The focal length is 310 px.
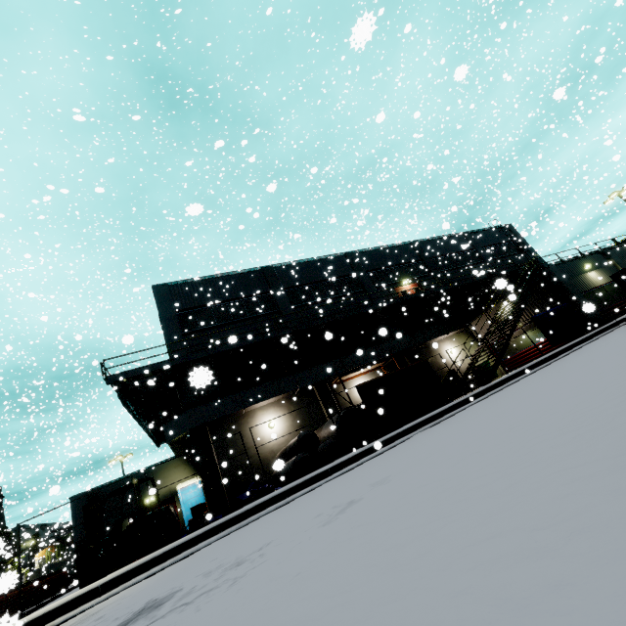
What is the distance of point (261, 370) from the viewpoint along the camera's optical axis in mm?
20859

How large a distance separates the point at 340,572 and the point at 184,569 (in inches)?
170

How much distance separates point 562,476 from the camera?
1439 mm

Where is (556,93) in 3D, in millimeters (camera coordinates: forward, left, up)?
(3963, -3077, 2780)

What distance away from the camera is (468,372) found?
1898cm

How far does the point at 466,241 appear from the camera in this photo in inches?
1377

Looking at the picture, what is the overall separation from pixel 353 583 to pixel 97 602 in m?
6.86

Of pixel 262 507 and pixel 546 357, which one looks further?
pixel 546 357

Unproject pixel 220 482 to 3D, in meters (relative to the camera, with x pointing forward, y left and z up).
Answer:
(16.77, 4.95, -9.09)

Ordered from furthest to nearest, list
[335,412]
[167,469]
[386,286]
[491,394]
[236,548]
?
1. [386,286]
2. [167,469]
3. [335,412]
4. [491,394]
5. [236,548]

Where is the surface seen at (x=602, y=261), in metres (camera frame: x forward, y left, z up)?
(24.33, -22.47, 3.99)

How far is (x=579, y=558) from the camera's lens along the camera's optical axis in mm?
885

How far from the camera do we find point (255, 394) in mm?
18562

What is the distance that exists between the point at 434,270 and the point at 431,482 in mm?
30609

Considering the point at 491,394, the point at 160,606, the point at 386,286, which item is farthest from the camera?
the point at 386,286

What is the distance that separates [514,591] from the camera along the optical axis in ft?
2.88

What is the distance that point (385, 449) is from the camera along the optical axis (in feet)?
26.9

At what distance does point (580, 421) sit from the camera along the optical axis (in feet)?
7.20

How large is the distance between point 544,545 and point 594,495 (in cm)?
33

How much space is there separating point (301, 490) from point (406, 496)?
5907mm

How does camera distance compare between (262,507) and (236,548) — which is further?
(262,507)

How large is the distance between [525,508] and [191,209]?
3.23 m
